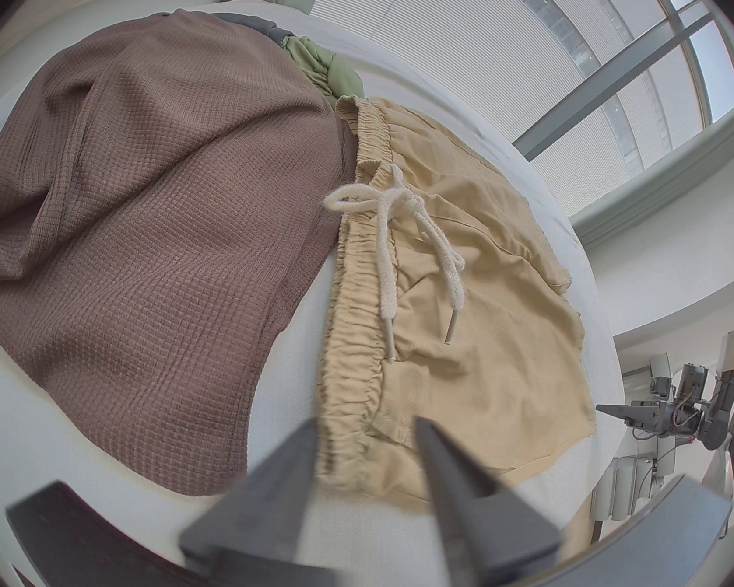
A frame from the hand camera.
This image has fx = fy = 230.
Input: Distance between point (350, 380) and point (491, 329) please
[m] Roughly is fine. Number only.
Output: 0.16
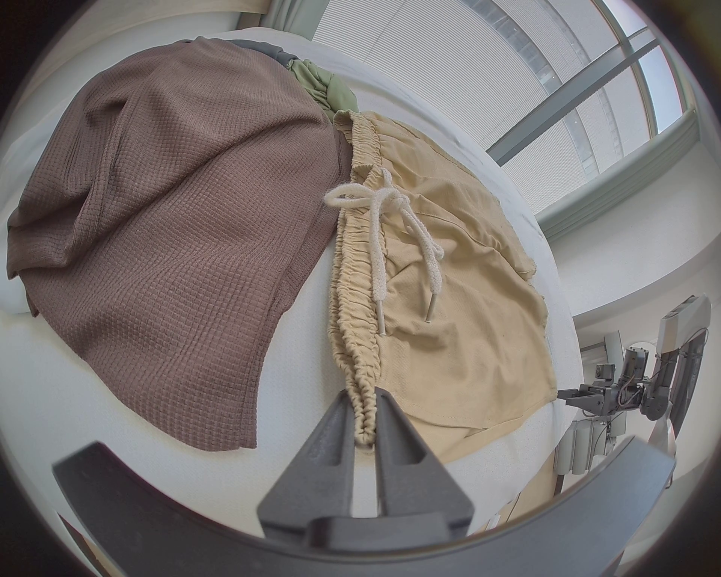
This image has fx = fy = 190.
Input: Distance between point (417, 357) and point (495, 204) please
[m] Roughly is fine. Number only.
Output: 0.46
